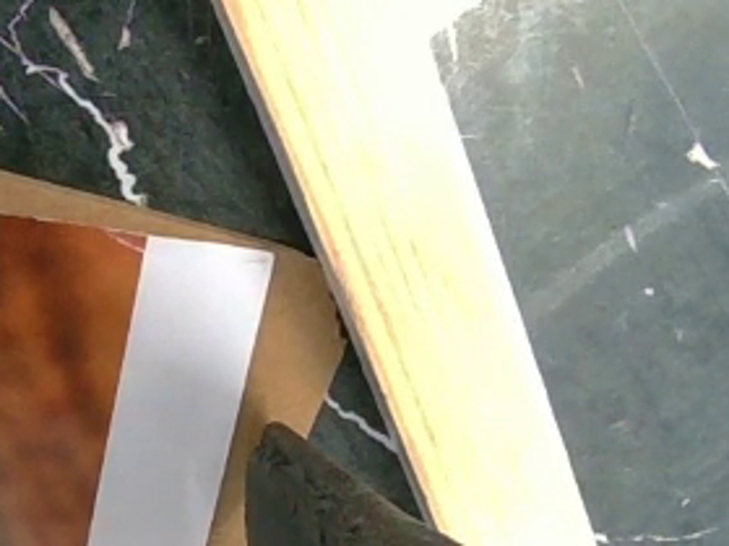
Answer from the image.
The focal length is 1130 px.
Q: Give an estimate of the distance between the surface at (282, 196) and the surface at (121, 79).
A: It comes to 2.5 cm.
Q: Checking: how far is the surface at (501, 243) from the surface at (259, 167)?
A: Straight line: 3.3 cm.
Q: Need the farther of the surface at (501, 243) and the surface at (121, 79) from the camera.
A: The surface at (501, 243) is further away.
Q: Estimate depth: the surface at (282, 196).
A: Roughly 14.1 cm.
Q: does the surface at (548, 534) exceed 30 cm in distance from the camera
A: No.
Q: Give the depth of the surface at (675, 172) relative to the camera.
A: Looks like 15.2 cm.
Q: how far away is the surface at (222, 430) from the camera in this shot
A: It's about 15.0 cm away.
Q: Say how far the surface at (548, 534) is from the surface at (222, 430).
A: ~4.6 cm
